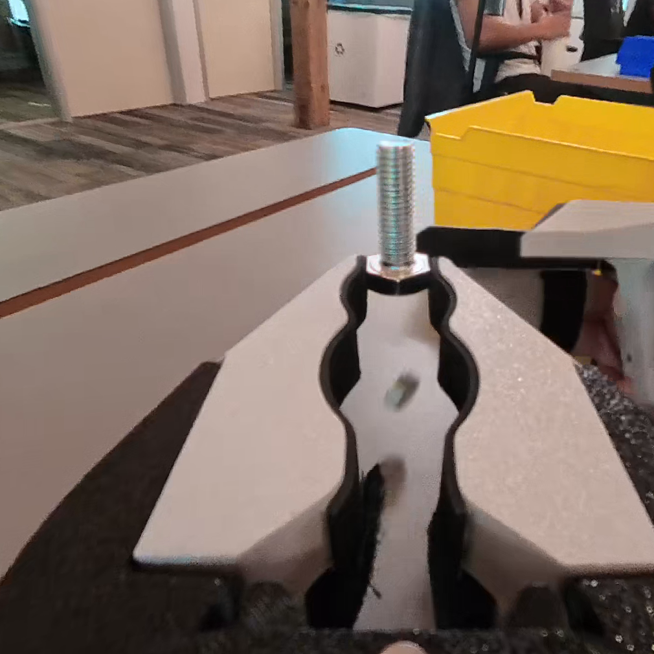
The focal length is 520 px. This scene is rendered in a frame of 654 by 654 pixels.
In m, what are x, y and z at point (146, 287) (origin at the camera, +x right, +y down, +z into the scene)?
(-0.116, -0.028, 0.367)

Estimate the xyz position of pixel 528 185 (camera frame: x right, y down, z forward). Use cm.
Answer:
(14.1, -9.9, 34.0)

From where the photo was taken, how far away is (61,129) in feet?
11.798

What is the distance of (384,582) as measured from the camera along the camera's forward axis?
183 mm

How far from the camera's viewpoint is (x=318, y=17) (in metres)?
3.398

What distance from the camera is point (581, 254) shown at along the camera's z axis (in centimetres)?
12.1

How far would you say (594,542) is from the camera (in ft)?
0.204

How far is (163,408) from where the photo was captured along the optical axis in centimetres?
9.0

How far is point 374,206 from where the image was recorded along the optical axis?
0.510m

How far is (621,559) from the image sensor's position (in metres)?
0.060

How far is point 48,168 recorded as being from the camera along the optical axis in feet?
9.353
